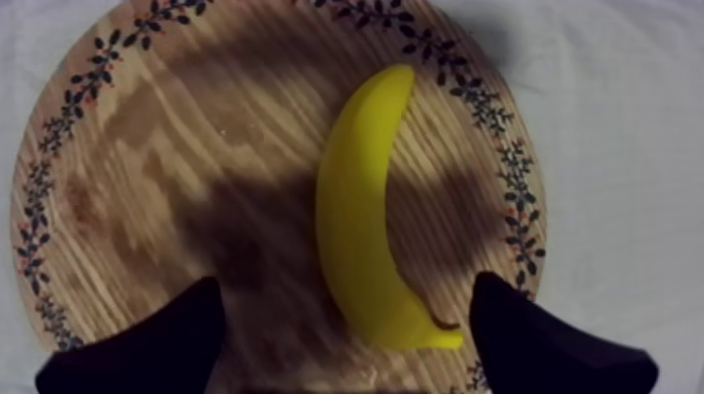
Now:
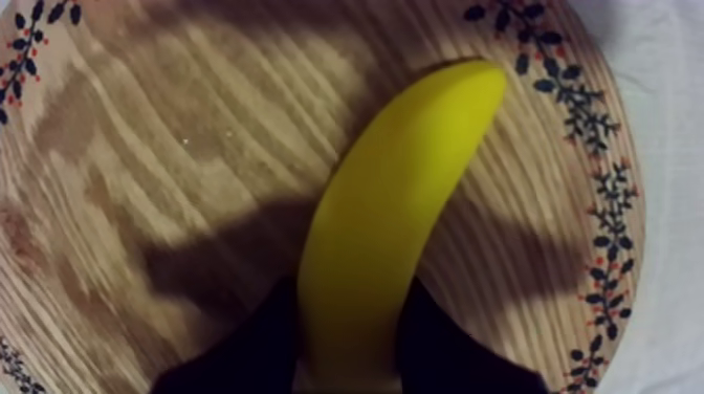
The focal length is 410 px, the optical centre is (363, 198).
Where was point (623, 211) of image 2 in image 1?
[524, 174]
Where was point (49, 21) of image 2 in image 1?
[124, 45]
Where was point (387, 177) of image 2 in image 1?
[357, 142]
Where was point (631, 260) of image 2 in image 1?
[536, 211]
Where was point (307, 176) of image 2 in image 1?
[305, 154]
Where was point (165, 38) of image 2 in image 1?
[211, 62]
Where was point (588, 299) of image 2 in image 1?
[507, 240]
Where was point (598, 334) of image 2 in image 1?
[521, 270]
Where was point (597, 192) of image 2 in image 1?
[501, 161]
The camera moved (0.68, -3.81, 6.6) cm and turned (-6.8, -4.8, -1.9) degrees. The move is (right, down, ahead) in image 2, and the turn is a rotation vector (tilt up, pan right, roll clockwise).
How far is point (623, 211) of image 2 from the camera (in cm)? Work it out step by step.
Match in image 1: (524, 174)
Lens distortion: too large to triangulate
Estimated depth: about 12.9 cm
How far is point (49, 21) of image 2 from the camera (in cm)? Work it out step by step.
Match in image 1: (124, 45)
Lens distortion: too large to triangulate
Estimated depth: about 10.4 cm
